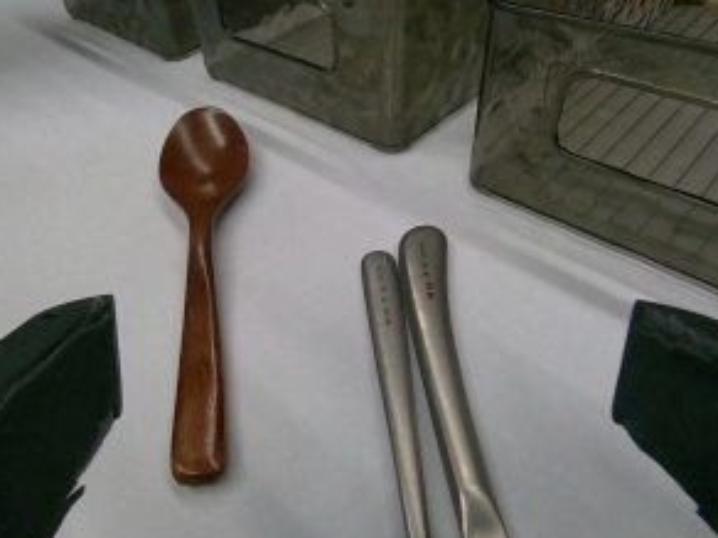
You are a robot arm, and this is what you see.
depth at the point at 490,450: 15.1 centimetres
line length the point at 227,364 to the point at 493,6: 14.9 centimetres
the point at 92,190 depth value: 24.6 centimetres
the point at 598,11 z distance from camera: 27.2 centimetres
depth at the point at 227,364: 17.4 centimetres
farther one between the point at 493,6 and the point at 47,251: The point at 47,251
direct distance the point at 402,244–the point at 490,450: 8.4 centimetres
